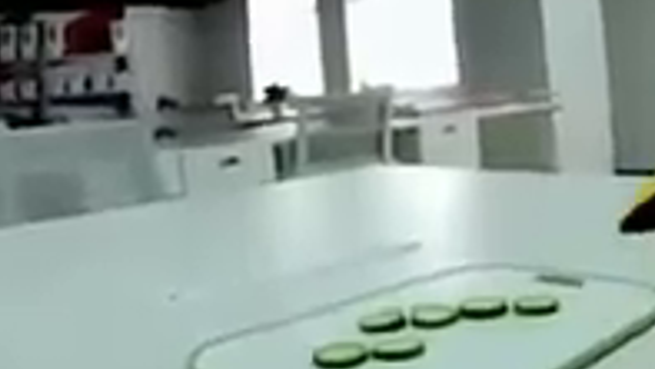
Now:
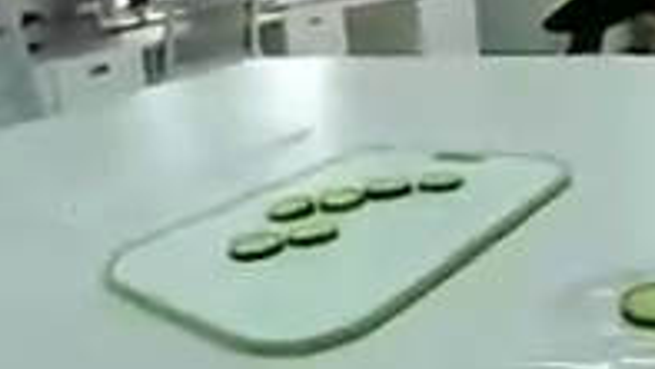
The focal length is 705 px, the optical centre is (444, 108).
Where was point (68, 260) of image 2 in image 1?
[155, 346]
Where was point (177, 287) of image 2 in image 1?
out of view
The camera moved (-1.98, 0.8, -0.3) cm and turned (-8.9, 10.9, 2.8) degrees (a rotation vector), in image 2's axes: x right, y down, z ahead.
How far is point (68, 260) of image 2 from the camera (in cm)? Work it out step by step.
Match in image 1: (155, 346)
Lens distortion: too large to triangulate
Depth ≈ 41.7 cm
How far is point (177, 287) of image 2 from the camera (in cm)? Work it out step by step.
Match in image 1: out of view, so can't triangulate
Depth ≈ 35.6 cm
